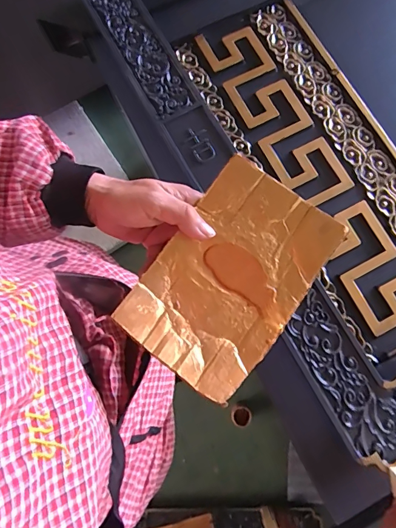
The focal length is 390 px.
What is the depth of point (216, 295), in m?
0.295
